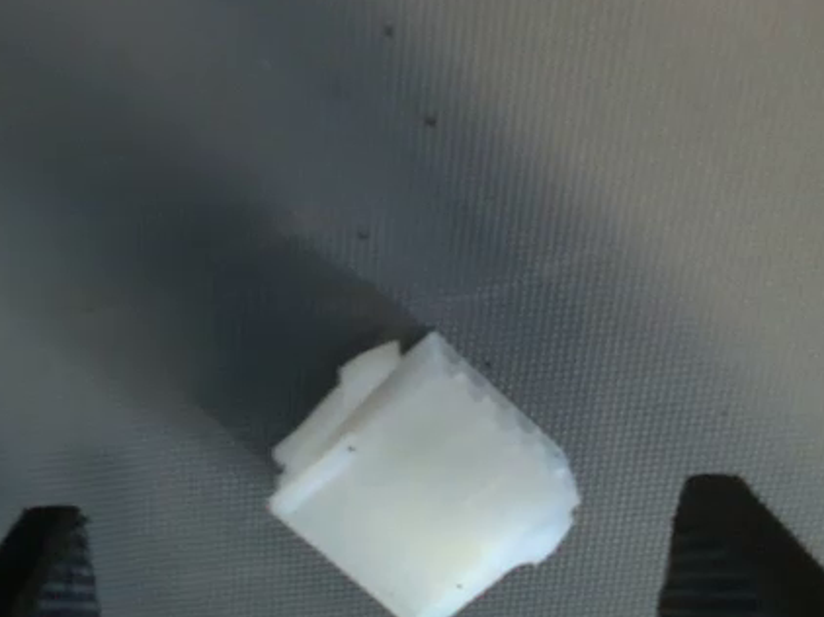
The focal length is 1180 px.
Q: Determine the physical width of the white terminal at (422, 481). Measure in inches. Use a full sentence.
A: Edge to edge, the white terminal at (422, 481) spans 1.1 in.
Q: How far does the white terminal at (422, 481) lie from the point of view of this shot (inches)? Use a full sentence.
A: The distance from the camera to the white terminal at (422, 481) is 4.9 in.
